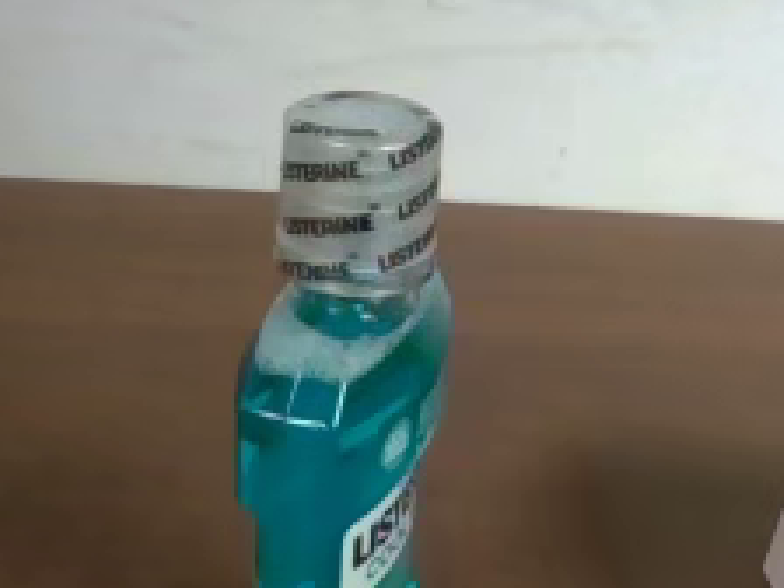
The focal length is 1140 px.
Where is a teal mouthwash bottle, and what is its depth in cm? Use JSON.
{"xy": [351, 341], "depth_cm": 22.4}
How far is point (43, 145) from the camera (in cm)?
60.0
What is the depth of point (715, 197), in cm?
64.3
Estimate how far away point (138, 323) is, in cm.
48.9
